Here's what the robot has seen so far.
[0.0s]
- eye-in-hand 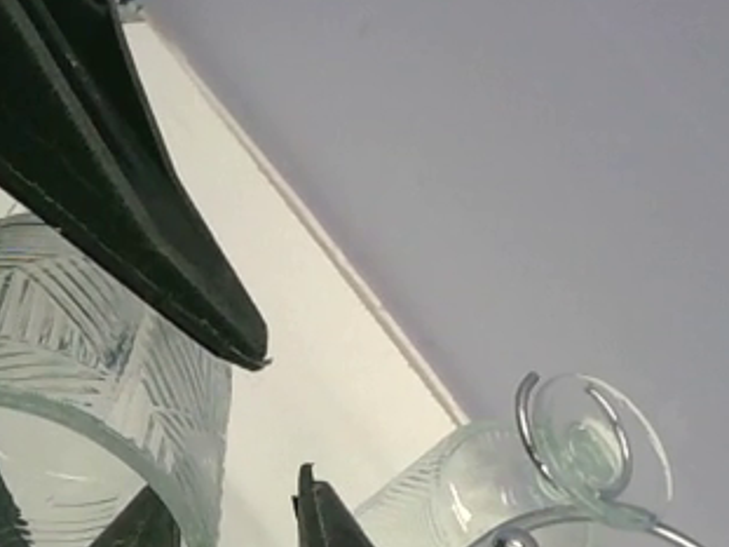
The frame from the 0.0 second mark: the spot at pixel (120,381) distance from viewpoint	13 centimetres
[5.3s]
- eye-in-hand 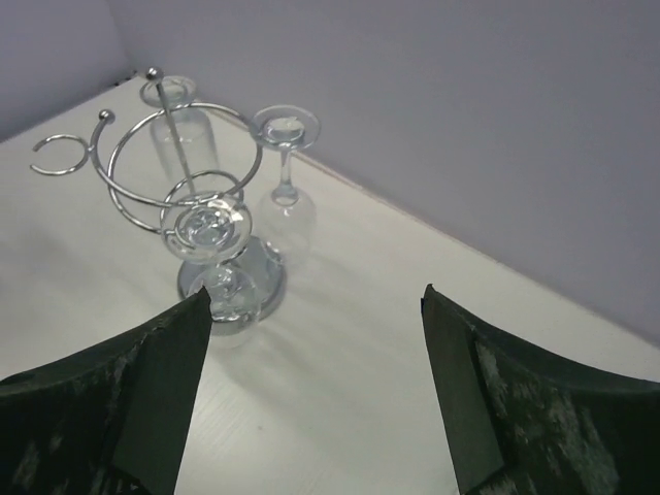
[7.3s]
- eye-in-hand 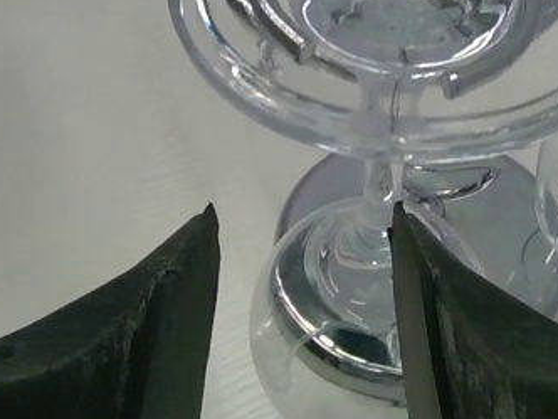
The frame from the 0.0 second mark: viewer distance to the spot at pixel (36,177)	14 centimetres
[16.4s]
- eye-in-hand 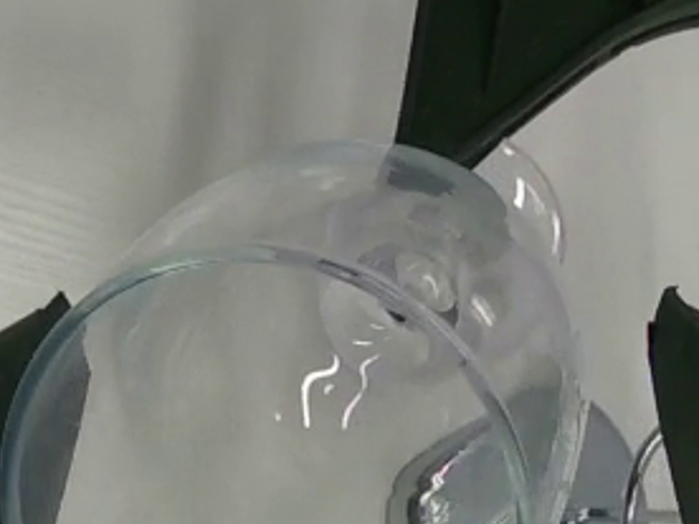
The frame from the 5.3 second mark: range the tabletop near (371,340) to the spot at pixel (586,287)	30 centimetres
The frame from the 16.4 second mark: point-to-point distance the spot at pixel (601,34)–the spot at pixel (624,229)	31 centimetres
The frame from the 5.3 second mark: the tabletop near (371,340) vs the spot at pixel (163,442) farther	The tabletop near (371,340)
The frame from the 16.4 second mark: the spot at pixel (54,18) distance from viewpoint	43 centimetres
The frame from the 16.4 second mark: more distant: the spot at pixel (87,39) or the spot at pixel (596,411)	The spot at pixel (596,411)
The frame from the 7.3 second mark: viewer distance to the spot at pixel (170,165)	39 centimetres
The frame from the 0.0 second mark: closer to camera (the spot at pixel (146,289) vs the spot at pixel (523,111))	The spot at pixel (146,289)
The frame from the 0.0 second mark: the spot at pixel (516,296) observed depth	59 centimetres
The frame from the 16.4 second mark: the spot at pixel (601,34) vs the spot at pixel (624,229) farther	The spot at pixel (624,229)
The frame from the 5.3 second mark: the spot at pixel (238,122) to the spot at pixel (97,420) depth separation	71 centimetres
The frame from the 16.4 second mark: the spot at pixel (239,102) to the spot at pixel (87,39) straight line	7 centimetres
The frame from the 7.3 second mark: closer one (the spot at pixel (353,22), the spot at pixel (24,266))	The spot at pixel (353,22)
